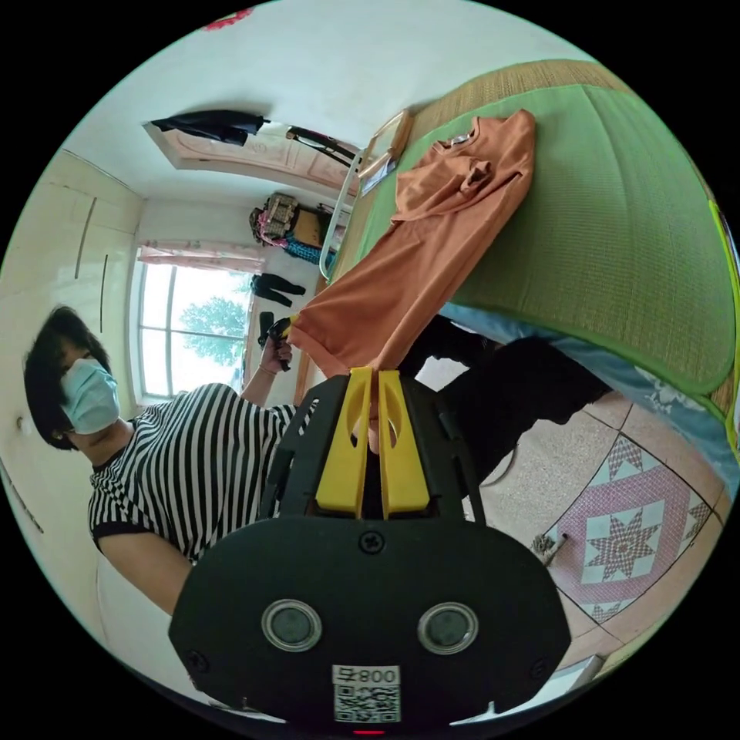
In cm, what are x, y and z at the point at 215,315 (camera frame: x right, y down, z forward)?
(-255.2, -97.5, 288.8)

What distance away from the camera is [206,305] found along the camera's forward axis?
2746 millimetres

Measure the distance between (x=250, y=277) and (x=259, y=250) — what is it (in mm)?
464

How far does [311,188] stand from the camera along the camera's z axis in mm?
1758

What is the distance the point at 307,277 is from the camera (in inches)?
123.11

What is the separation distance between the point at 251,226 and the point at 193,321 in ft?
5.999

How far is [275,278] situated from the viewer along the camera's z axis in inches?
113.53

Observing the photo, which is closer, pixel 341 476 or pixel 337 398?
pixel 341 476

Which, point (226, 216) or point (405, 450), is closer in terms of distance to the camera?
point (405, 450)

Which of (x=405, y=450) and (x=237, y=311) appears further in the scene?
(x=237, y=311)

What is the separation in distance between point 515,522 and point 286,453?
1190 mm

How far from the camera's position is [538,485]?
0.703m

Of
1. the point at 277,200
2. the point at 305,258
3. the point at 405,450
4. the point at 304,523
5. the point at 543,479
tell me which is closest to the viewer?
the point at 304,523

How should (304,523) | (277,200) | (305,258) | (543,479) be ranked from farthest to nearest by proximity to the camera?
(305,258)
(277,200)
(543,479)
(304,523)

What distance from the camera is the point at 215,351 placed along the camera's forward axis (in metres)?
3.137

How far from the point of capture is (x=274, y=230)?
2.017 m

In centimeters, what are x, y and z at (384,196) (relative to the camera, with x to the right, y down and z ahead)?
(5.4, -82.8, 80.0)

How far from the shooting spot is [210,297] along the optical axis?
272.2cm

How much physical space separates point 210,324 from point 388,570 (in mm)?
4021

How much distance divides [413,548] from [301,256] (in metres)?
3.392

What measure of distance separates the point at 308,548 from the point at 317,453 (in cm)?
3.4

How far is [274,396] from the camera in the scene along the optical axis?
363.7 centimetres

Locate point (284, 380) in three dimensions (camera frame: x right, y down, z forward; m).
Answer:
(-1.547, 0.079, 3.626)
